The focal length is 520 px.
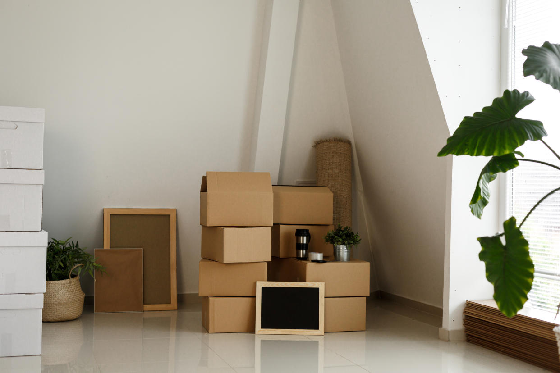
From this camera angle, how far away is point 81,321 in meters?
3.65

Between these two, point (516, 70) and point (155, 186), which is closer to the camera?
point (516, 70)

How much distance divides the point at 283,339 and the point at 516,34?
2.31 metres

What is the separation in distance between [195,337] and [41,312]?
35.5 inches

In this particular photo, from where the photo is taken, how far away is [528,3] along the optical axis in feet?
9.87

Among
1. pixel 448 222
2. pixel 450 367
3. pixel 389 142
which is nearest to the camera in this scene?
pixel 450 367

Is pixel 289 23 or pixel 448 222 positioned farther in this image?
pixel 289 23

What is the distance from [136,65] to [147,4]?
435 mm

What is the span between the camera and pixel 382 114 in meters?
3.75

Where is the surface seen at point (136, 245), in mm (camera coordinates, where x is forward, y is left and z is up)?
(4172, 1147, -474)

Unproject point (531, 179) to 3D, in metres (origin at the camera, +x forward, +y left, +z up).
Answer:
(3.00, -1.44, 0.04)

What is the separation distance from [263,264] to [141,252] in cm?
124

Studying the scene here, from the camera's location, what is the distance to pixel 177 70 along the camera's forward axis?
3.88m

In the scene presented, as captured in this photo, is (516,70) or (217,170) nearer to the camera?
(516,70)

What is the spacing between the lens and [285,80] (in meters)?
3.96

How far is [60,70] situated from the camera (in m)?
3.64

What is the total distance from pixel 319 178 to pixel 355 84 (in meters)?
0.80

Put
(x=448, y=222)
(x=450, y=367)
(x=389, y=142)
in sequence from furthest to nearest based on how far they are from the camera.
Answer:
(x=389, y=142)
(x=448, y=222)
(x=450, y=367)

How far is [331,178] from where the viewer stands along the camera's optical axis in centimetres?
418

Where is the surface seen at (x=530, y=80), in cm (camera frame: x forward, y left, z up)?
(302, -144, 61)

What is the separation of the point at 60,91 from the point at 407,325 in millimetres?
2965

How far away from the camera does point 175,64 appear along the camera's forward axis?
3.86 m

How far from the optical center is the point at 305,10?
3873mm
